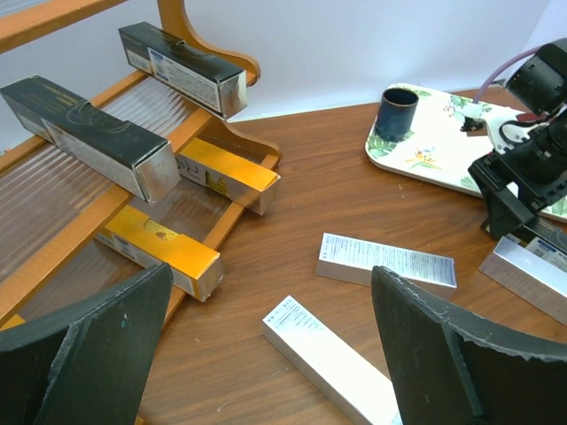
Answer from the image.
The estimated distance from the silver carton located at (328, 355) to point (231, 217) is 22.4 centimetres.
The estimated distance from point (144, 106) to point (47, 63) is 25.7 centimetres.
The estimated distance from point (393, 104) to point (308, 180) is 20.0 centimetres.
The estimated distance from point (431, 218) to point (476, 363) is 50.3 centimetres.
